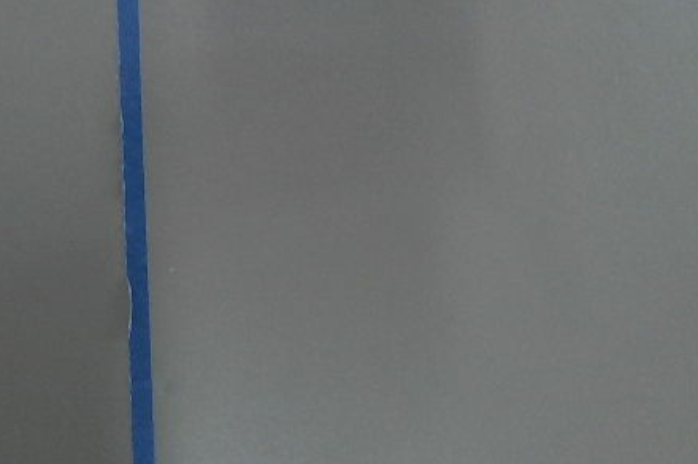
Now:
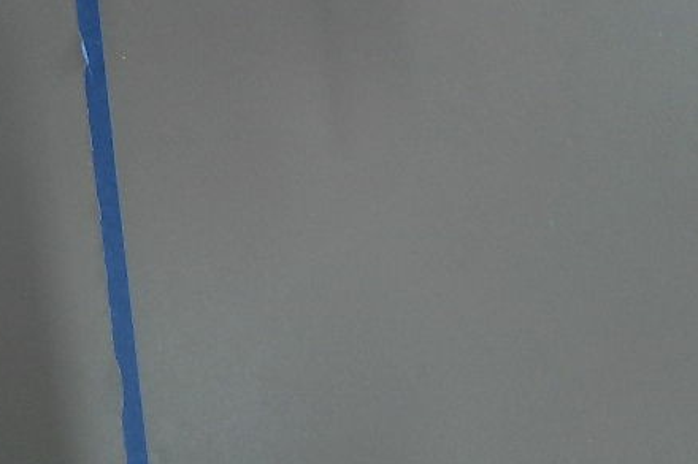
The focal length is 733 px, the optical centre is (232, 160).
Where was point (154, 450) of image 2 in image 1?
[160, 377]
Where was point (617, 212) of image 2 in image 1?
[670, 159]
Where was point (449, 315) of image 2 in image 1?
[481, 258]
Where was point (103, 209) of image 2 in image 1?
[126, 123]
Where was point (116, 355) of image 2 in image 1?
[128, 273]
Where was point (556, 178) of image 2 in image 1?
[600, 117]
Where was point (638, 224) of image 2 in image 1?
[693, 172]
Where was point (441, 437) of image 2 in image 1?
[469, 392]
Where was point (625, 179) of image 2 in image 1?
[679, 123]
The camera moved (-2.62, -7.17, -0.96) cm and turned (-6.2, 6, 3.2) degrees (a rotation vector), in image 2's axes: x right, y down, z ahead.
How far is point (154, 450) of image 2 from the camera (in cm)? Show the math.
Same point in image 1: (160, 377)
Lens distortion: small
With the camera's turn undone = (160, 377) rotated by (6.2, -6, -3.2) degrees = (94, 301)
Parallax in y = 301 - 450 = -149 px
Pixels from centre = 301 - 160 = 141 px
Depth = (focal length · move down - pixels from centre · move ahead) / parallax = (733 · (-7.17) - 141 · (-0.96)) / (-149) = (-5255.61 - (-135.36)) / (-149) = -5120.25 / (-149) = 34.4 cm
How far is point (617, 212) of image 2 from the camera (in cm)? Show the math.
Same point in image 1: (670, 159)
Lens distortion: small
With the camera's turn undone = (670, 159) rotated by (6.2, -6, -3.2) degrees = (572, 60)
Parallax in y = 60 - 212 = -152 px
Pixels from centre = 60 - 160 = -100 px
Depth = (focal length · move down - pixels from centre · move ahead) / parallax = (733 · (-7.17) - (-100) · (-0.96)) / (-152) = (-5255.61 - 96) / (-152) = -5351.61 / (-152) = 35.2 cm
